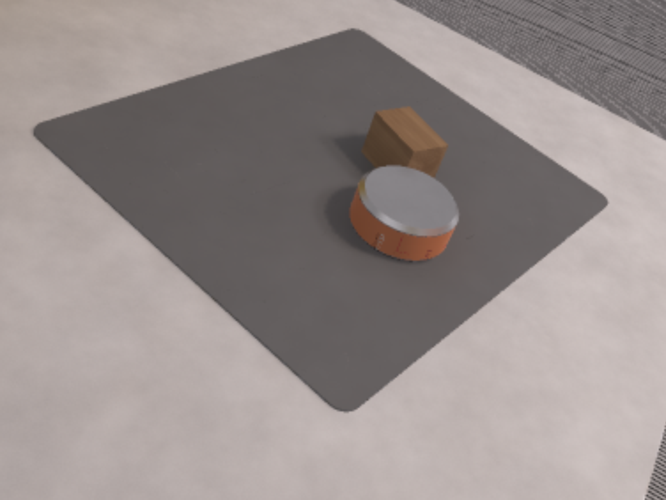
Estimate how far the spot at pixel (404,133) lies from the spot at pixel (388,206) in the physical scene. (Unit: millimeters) 94
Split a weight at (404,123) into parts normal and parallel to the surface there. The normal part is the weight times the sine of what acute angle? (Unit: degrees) 90
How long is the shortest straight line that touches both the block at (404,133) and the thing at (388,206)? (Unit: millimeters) 6
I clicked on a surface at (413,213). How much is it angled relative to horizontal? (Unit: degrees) 0
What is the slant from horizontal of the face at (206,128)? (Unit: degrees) 0
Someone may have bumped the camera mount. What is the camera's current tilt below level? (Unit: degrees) 40
